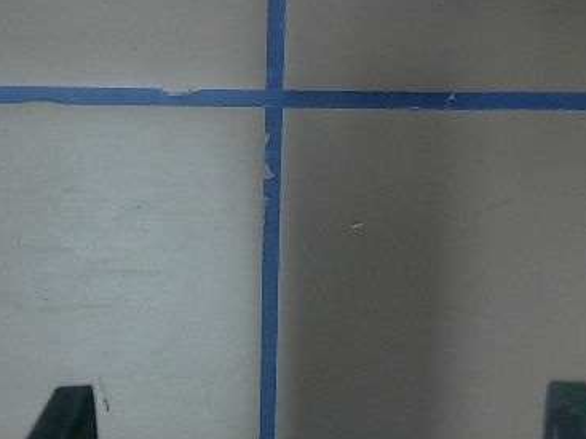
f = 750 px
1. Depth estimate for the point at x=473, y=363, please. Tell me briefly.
Along the camera's viewing axis, the point at x=473, y=363 is 46.3 cm out.
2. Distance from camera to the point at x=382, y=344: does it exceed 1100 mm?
No
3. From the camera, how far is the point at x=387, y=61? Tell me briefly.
From the viewpoint of this photo, the point at x=387, y=61 is 41.9 cm away.
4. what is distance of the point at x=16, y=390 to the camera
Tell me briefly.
The range from the camera to the point at x=16, y=390 is 46.2 cm.
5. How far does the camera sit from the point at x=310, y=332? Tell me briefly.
Measured from the camera, the point at x=310, y=332 is 45.6 cm away.
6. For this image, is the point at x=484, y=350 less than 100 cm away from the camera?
Yes
